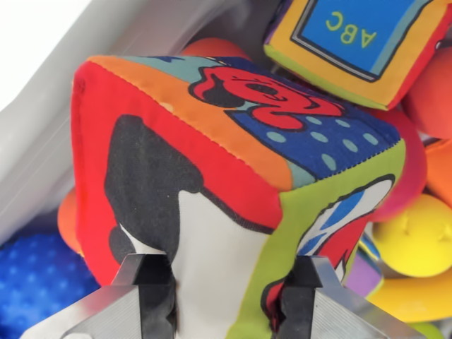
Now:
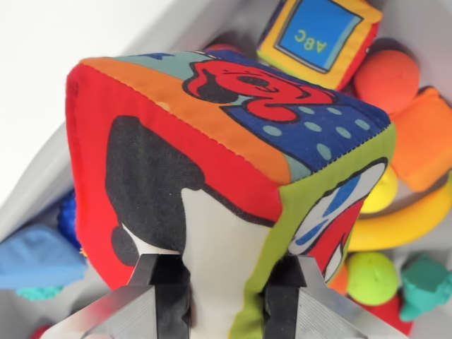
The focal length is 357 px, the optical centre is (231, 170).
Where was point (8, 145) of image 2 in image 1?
out of view
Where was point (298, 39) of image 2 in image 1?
[331, 26]
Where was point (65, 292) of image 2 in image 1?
out of view
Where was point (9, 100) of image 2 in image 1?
out of view
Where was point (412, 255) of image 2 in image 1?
out of view
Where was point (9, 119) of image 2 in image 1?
out of view
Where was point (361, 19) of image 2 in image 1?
out of view
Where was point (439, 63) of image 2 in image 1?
out of view
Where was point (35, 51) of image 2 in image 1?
out of view
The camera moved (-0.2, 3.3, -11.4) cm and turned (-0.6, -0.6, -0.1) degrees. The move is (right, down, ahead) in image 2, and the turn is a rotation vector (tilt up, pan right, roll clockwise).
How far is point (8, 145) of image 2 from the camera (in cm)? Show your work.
Match in image 1: out of view, so can't triangulate
Depth ≈ 40.7 cm
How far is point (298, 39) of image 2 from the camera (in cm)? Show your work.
Match in image 1: (331, 26)
Lens distortion: small
Without the rotation = (331, 26) rotated by (0.6, 0.6, 0.1) degrees = (336, 21)
Parallax in x = 336 - 298 = 38 px
Pixels from centre = 336 - 231 = 105 px
Depth = (focal length * move right - pixels from centre * move ahead) / parallax = (357 * (-0.2) - 105 * (-11.4)) / 38 = (-71.4 - (-1197)) / 38 = 1125.6 / 38 = 29.6 cm
